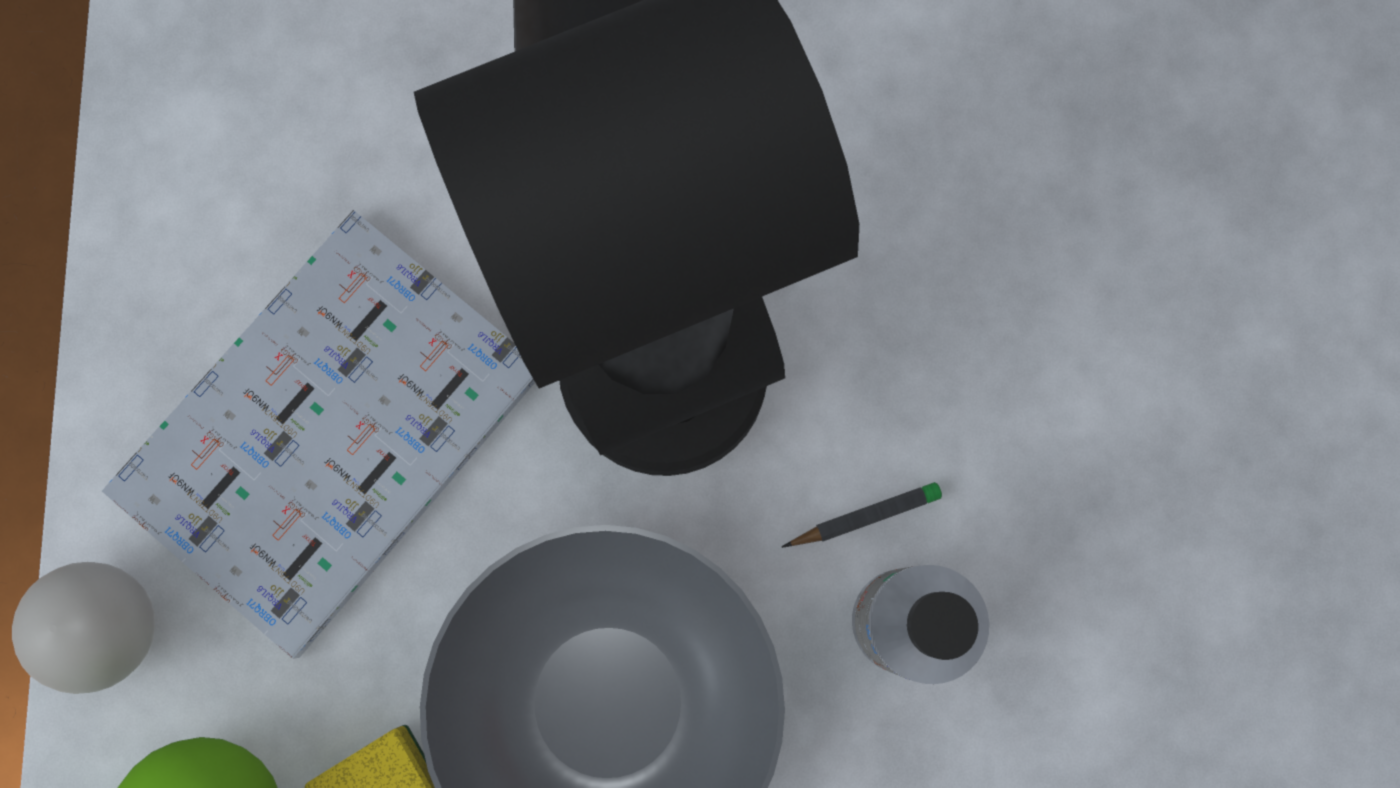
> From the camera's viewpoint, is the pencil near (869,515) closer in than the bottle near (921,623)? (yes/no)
no
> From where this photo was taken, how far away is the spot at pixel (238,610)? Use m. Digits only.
0.701
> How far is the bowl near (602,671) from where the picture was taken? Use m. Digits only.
0.704
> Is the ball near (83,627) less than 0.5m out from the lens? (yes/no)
no
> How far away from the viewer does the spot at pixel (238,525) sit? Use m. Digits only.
0.708
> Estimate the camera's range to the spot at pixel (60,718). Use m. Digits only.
0.705
